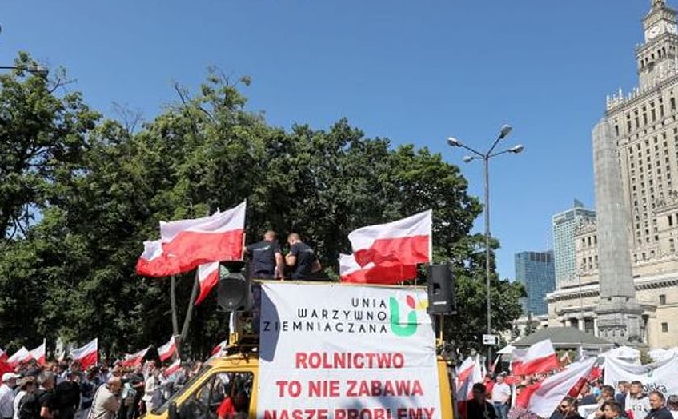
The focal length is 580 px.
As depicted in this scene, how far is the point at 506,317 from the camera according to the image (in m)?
35.2

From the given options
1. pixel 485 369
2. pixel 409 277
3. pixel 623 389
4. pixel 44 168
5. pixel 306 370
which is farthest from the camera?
pixel 485 369

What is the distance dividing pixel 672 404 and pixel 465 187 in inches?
1058

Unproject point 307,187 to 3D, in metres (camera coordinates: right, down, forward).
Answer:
(-1.86, -1.32, 34.94)

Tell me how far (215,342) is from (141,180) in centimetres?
1075

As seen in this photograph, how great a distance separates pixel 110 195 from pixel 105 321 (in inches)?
263

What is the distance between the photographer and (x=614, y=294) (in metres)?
34.1

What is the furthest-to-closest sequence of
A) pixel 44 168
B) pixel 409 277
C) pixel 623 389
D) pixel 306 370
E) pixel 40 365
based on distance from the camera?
pixel 44 168
pixel 40 365
pixel 623 389
pixel 409 277
pixel 306 370

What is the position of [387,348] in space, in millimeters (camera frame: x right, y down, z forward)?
(695, 2003, 8440)

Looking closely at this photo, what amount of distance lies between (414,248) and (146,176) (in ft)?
73.9

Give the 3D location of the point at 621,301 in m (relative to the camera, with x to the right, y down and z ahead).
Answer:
(16.38, 5.35, 33.79)

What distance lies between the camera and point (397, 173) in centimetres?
3574

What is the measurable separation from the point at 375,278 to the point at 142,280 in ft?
72.8

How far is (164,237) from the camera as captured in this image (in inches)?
433

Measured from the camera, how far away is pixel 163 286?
31138 millimetres

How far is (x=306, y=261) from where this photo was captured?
32.6 feet

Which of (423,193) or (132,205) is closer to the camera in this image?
(132,205)

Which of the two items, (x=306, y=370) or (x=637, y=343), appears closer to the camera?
(x=306, y=370)

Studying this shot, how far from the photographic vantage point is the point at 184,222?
1085 cm

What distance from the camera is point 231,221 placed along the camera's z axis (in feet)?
34.2

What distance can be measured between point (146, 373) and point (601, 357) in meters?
15.5

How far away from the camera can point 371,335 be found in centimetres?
844

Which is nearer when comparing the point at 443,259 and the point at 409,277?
the point at 409,277
